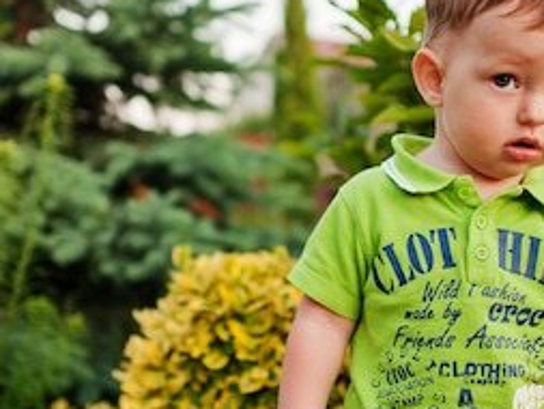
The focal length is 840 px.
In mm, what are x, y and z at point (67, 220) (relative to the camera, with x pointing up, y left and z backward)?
(-79, 997, -4076)

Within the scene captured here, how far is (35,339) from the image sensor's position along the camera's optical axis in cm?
334

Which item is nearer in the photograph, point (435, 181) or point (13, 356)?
point (435, 181)

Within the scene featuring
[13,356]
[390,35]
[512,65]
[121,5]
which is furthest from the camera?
[121,5]

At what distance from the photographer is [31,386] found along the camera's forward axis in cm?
320

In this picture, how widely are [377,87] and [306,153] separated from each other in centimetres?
48

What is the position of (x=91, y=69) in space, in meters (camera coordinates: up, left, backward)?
(0.70, 0.94, -4.37)

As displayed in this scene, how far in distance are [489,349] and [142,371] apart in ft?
3.78

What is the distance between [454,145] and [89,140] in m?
3.72

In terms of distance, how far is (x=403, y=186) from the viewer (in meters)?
1.38

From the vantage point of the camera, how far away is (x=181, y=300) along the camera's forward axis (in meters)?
2.27

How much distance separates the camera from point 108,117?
16.4ft

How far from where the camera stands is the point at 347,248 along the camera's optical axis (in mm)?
1389

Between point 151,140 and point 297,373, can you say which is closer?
point 297,373

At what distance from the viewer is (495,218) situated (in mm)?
1365

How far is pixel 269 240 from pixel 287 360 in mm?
2924

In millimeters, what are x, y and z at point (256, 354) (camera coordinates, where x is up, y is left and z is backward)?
(-391, 40, -2190)

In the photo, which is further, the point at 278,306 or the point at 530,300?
the point at 278,306

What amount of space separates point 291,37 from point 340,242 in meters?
19.4

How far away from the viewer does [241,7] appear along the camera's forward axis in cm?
480

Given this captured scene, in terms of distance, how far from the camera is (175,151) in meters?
4.45

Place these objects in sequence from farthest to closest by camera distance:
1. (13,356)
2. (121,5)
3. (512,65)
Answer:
(121,5) → (13,356) → (512,65)

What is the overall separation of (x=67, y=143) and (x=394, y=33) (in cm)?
269
